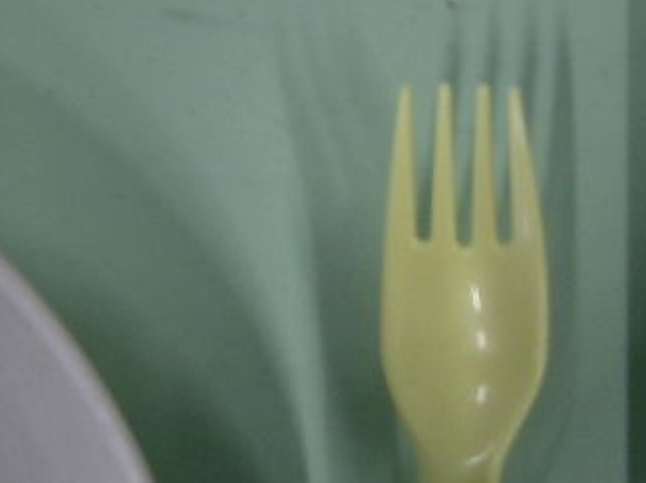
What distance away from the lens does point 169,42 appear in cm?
14.8

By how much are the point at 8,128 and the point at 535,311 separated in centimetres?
8.9

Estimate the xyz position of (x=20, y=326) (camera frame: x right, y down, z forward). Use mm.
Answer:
(-46, 13, 143)

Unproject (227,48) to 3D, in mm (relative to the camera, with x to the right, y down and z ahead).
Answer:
(-15, -30, 148)

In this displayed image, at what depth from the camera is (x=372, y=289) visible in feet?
0.497

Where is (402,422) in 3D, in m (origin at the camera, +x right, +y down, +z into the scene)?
(0.013, 0.031, 0.154)

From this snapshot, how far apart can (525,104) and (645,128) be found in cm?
2.0

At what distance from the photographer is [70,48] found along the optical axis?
149mm

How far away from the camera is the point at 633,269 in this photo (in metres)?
0.148

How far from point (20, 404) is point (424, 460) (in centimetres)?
6.5

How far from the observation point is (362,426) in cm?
15.5

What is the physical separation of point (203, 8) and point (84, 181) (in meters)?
0.034

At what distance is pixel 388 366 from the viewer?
147mm

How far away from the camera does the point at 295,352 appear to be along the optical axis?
0.504 feet

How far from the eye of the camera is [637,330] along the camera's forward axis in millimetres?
149

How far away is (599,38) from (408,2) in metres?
0.031

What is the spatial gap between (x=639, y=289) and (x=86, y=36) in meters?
0.098

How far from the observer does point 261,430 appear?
15.6cm
